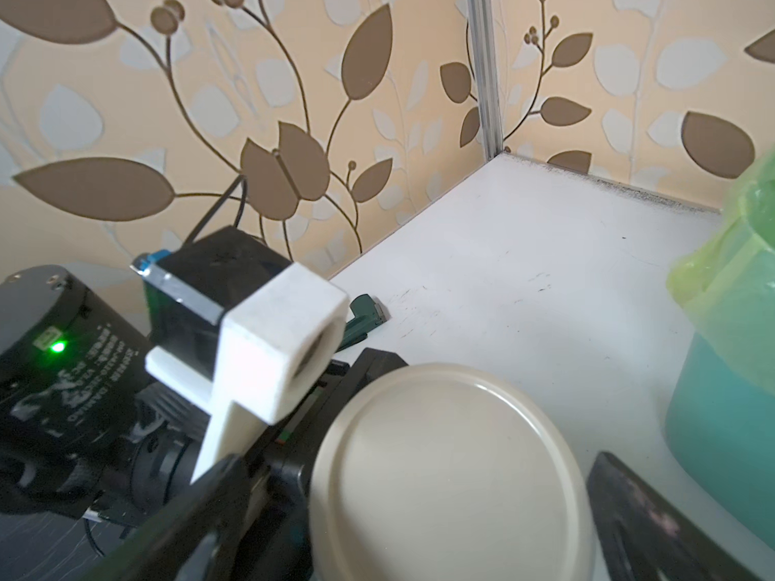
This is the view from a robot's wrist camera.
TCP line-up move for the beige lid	right 1.0 centimetres, down 1.3 centimetres
